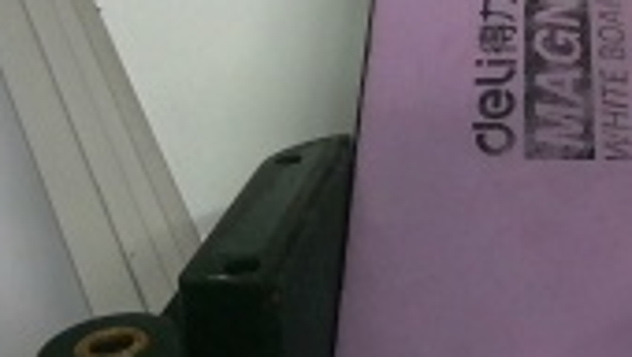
Which is farther out, the spot at pixel (72, 202) or the purple magnetic whiteboard eraser at (555, 98)? Answer in a sentence.
=> I'd go with the spot at pixel (72, 202).
Which is farther out, the spot at pixel (548, 79) or the spot at pixel (243, 87)? Answer in a sentence.
=> I'd go with the spot at pixel (243, 87).
Which is farther out, the spot at pixel (500, 154) or the spot at pixel (61, 269)? Answer in a sentence.
=> I'd go with the spot at pixel (61, 269).
Which is farther out, the spot at pixel (321, 310) or the spot at pixel (366, 5)? Answer in a sentence.
=> I'd go with the spot at pixel (366, 5).
Can you measure the purple magnetic whiteboard eraser at (555, 98) to the spot at pixel (366, 5) in centimetres? Round it. Tell me briefly.
=> Approximately 6cm.
Q: distance between the spot at pixel (61, 269) and the spot at pixel (548, 79) in centimetres? Round it. Answer in a sentence.
=> My estimate is 8cm.
